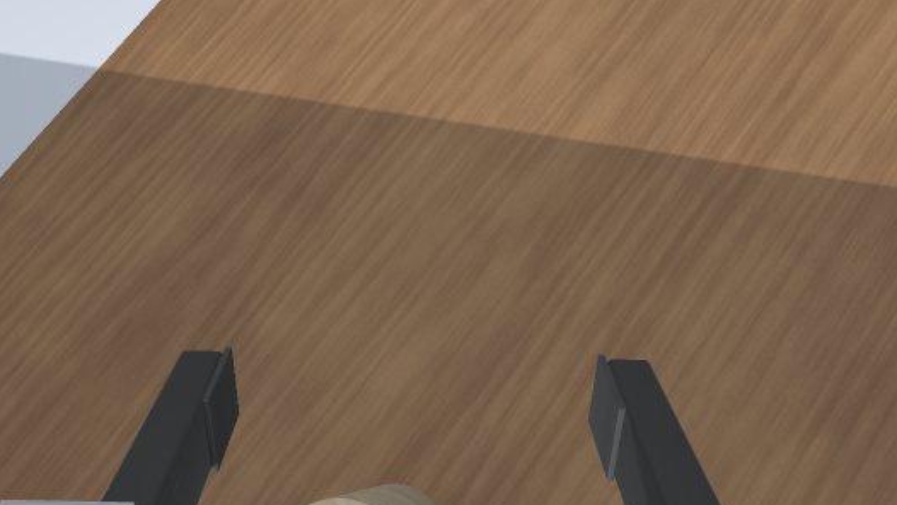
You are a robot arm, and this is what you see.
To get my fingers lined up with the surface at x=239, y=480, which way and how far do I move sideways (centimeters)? 6.0 centimeters left.
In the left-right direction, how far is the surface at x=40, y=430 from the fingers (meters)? Roughly 0.139 meters left.
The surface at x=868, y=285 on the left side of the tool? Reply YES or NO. NO.
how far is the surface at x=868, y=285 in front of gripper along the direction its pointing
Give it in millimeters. 82 millimeters more.
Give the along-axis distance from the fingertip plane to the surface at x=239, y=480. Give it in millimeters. 64 millimeters or so.
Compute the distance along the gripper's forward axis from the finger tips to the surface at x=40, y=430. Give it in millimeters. Around 83 millimeters to go.
